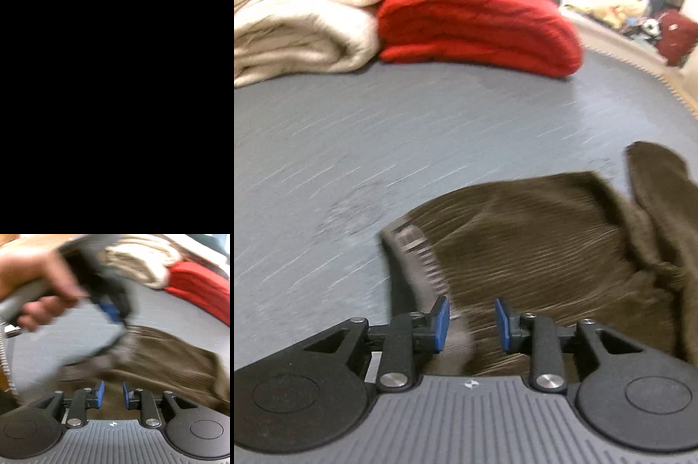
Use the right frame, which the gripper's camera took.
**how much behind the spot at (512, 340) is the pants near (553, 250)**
The pants near (553, 250) sits 0.243m further back.

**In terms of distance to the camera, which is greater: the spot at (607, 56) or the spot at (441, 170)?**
The spot at (607, 56) lies farther out.

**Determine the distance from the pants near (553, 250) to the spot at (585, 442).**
0.317m

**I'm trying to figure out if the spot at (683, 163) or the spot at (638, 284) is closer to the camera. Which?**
The spot at (638, 284) is nearer the lens.

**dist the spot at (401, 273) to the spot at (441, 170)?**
Looks like 0.189m.

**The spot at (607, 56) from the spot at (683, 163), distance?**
Somewhere around 0.948m.

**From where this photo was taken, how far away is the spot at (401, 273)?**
Close to 0.294m.

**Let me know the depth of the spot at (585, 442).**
Roughly 0.037m.

